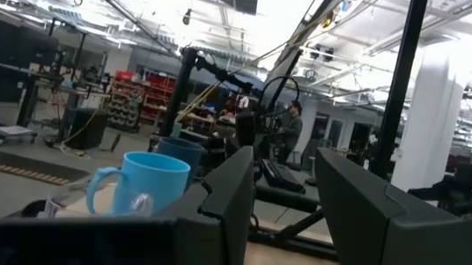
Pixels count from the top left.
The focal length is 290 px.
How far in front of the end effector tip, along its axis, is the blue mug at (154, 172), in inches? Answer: It's 7.8in.
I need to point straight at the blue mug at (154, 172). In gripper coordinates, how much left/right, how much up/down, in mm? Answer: You'd move 137mm left and 133mm down.
